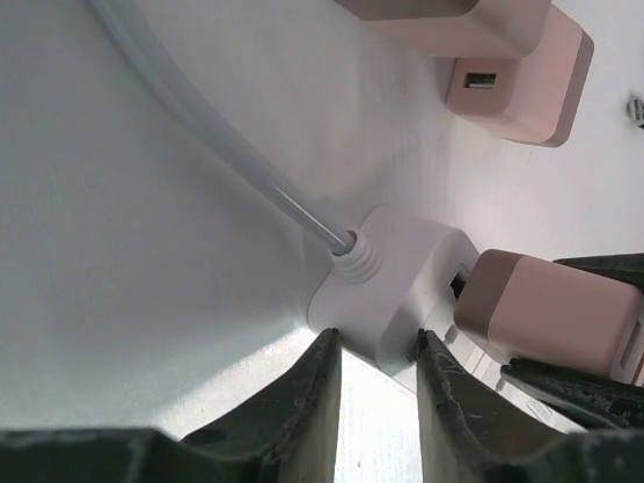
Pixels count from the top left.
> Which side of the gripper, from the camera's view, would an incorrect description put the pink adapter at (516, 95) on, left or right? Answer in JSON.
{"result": "left"}
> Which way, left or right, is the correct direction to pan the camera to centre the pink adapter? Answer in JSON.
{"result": "right"}
